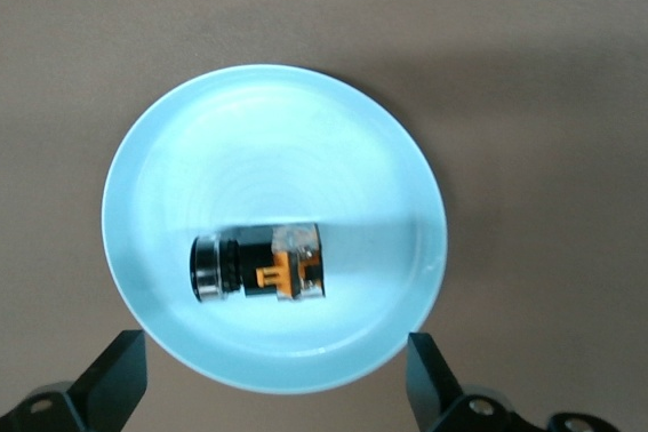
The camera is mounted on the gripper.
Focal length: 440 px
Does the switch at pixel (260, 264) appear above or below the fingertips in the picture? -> Above
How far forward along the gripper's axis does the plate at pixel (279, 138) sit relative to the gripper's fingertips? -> 0.076 m
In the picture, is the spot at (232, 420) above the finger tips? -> No
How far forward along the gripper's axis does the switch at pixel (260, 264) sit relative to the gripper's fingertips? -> 0.055 m
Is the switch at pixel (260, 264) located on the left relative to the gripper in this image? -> Yes
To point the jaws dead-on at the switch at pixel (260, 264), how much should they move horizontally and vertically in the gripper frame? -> Left 0.011 m, then up 0.021 m
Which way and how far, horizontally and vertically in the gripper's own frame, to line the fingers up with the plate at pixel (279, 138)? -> Left 0.003 m, then up 0.082 m
